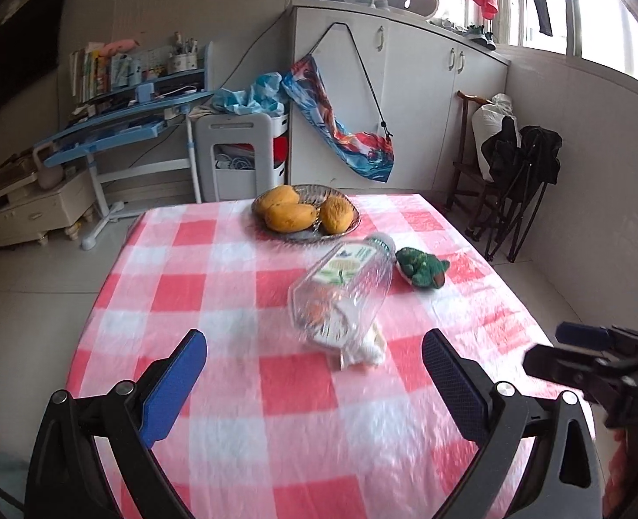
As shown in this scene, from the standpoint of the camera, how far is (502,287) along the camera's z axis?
0.285 meters

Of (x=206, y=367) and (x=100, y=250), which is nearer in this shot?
(x=206, y=367)

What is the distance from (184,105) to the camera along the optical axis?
806mm

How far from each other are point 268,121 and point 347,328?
3.193 ft

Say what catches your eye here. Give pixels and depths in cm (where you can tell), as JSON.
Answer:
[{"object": "small green plush toy", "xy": [422, 269], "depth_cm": 27.3}, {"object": "clear plastic bottle", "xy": [343, 296]}, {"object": "worktop", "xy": [306, 487], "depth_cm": 12.7}, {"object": "crumpled white tissue", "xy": [364, 353], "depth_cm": 20.2}]

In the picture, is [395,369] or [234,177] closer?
[395,369]

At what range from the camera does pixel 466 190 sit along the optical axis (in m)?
1.306

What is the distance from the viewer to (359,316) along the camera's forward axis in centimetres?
18.5

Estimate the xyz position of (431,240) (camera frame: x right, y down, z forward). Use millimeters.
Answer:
(160, -27, 359)

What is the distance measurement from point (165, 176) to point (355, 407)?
1.487 m

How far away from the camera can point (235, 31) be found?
2.891ft

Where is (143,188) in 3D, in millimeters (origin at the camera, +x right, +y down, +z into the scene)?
(-999, -406, 1256)

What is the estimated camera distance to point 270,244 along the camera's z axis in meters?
0.328

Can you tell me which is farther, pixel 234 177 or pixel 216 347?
pixel 234 177

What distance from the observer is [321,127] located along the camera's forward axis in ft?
3.359

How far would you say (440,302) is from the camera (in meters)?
0.268

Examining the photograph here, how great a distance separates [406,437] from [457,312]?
15.0 centimetres

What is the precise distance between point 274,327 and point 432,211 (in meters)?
0.335
